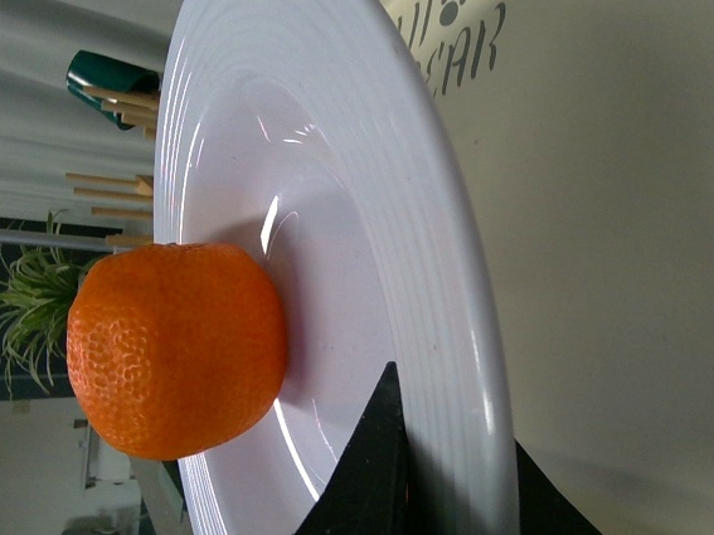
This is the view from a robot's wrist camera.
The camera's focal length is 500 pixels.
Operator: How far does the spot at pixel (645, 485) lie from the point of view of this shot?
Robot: ~14.3 cm
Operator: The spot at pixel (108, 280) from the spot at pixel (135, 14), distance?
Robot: ~34.8 cm
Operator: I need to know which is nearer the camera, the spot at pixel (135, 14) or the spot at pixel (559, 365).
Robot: The spot at pixel (559, 365)
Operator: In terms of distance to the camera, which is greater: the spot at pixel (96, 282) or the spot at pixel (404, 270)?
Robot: The spot at pixel (96, 282)
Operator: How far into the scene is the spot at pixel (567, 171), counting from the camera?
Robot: ~17.3 cm
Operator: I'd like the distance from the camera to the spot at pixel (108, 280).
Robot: ~14.1 cm
